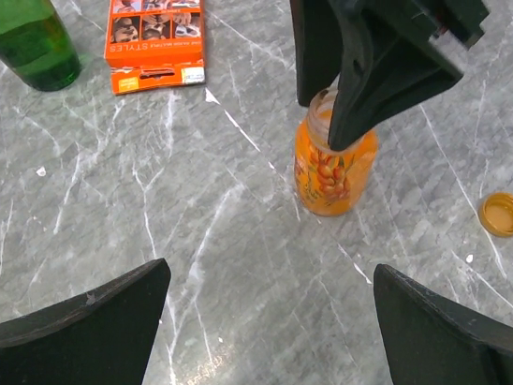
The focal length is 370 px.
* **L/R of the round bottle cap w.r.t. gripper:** right
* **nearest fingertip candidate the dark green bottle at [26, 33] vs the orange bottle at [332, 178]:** the orange bottle
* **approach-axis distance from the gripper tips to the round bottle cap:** 140 millimetres
